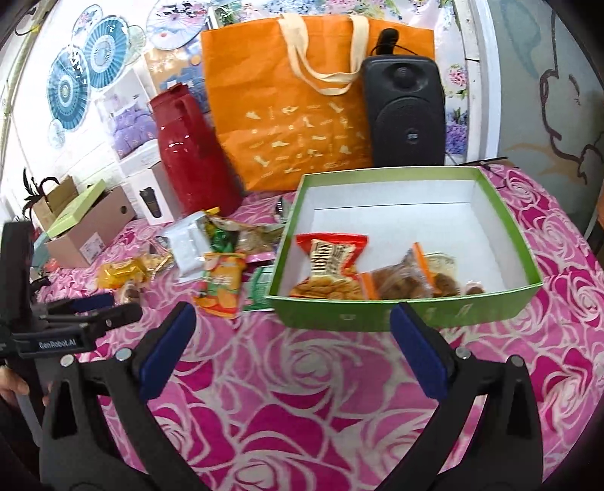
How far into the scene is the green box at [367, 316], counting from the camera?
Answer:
It's about 18.8 cm away.
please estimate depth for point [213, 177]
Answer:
42.7 cm from the camera.
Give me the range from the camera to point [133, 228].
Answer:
Its depth is about 54.3 cm.
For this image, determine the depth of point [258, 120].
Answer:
Its depth is about 35.6 cm.
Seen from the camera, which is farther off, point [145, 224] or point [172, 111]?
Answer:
I'd go with point [145, 224].
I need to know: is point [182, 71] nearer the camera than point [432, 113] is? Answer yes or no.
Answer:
No
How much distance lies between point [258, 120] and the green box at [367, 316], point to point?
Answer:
Roughly 33.8 cm.
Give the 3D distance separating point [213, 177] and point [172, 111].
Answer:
About 15.7 cm.
